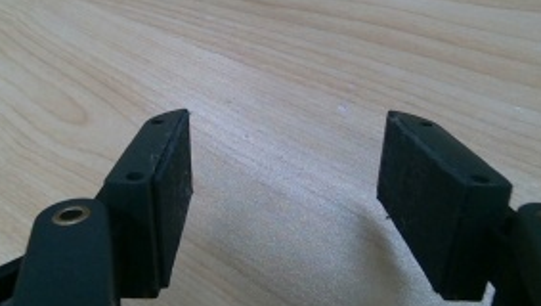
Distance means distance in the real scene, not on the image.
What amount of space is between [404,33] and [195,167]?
9.1 centimetres

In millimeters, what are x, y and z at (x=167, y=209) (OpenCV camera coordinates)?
(-19, 10, 76)

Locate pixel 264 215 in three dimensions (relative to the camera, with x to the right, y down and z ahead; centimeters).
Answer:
(-0.2, 1.7, 11.9)

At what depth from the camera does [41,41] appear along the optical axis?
0.532ft

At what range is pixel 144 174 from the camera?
0.069 m

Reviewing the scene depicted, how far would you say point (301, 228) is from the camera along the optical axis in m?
0.116

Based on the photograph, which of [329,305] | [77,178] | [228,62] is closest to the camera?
[329,305]

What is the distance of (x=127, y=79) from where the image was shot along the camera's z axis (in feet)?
0.488

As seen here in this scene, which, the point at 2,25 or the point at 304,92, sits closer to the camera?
the point at 304,92

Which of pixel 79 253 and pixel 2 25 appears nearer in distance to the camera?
pixel 79 253

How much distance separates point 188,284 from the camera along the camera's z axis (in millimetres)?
110

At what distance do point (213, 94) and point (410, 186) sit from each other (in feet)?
0.258

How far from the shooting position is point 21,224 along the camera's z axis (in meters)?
0.120

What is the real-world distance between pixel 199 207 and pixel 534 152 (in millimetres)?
99

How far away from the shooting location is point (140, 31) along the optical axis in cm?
16.2

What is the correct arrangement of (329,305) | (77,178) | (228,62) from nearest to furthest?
(329,305)
(77,178)
(228,62)

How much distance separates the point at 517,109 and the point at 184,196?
108 millimetres

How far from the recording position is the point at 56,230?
60 millimetres

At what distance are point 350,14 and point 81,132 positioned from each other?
10.9 cm

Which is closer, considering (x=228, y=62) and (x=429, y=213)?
(x=429, y=213)

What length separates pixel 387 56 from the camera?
148 mm

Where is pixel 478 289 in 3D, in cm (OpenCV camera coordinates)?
(3.7, 2.4, 7.7)

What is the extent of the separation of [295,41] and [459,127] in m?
0.064
